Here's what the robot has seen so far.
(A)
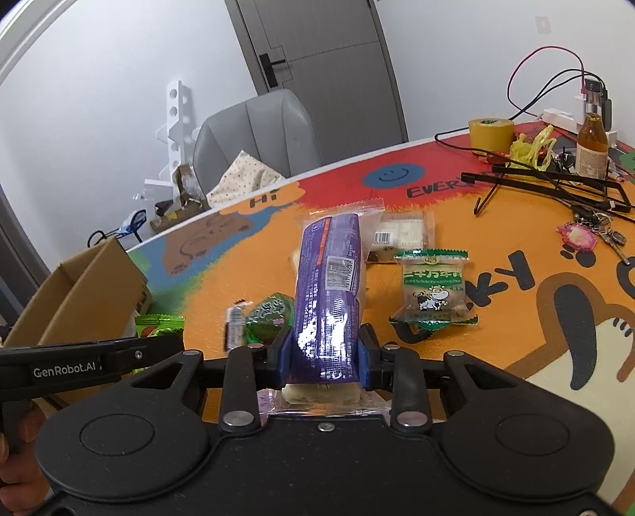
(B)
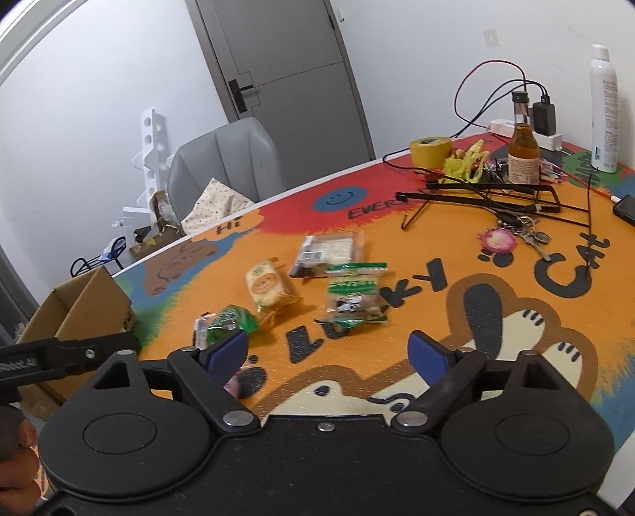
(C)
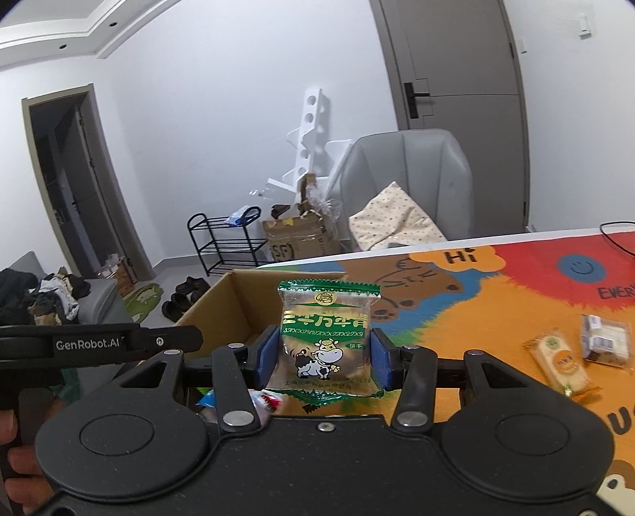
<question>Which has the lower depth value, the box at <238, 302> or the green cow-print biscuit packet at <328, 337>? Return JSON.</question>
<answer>{"value": "green cow-print biscuit packet"}</answer>
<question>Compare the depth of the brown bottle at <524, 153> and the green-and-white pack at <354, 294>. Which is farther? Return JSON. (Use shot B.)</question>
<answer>{"value": "brown bottle"}</answer>
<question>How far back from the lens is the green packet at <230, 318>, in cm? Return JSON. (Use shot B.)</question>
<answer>{"value_cm": 27.6}</answer>
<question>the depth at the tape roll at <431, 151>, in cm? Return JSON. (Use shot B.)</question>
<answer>{"value_cm": 47.0}</answer>
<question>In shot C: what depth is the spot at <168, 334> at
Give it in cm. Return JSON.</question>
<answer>{"value_cm": 14.4}</answer>
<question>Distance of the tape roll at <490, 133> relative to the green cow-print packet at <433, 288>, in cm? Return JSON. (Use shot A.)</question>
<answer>{"value_cm": 33.7}</answer>
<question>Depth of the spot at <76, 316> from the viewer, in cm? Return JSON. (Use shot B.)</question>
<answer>{"value_cm": 25.9}</answer>
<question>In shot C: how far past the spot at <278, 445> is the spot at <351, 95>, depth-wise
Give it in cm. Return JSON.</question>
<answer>{"value_cm": 164.0}</answer>
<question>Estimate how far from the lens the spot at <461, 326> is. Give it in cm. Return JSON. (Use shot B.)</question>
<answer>{"value_cm": 23.1}</answer>
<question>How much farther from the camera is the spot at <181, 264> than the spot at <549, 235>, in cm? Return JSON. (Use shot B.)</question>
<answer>{"value_cm": 21.7}</answer>
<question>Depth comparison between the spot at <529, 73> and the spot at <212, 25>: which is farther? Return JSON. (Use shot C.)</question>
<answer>{"value": "spot at <212, 25>"}</answer>
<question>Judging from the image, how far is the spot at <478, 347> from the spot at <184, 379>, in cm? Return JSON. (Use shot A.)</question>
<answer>{"value_cm": 18.6}</answer>
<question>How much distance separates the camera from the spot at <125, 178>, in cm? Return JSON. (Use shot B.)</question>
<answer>{"value_cm": 171.9}</answer>
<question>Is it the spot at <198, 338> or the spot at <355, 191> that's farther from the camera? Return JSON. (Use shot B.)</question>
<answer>{"value": "spot at <355, 191>"}</answer>
